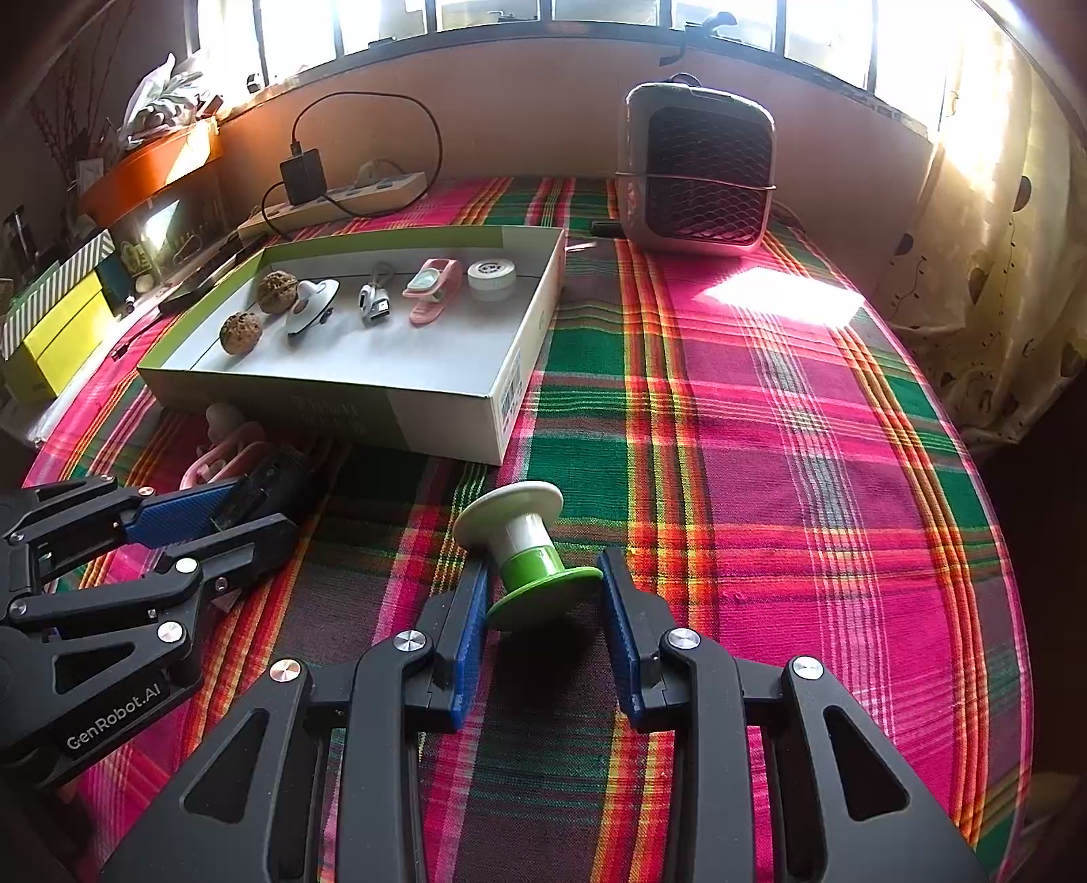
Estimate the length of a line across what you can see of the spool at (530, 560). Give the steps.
Actual span ≈ 3.9 cm
Edges: (502, 487), (552, 618)
Span in pixels = √((552 - 502)² + (618 - 487)²) = 140 px
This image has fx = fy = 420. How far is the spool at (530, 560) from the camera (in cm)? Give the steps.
Distance from the camera = focal length × actual span / span in pixels = 420 × 3.9 / 140 = 11.7 cm
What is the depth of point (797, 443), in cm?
15.8
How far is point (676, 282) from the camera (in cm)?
24.6
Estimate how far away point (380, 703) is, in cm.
6.0
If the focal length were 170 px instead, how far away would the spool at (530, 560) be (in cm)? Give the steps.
Distance from the camera = focal length × actual span / span in pixels = 170 × 3.9 / 140 = 4.7 cm
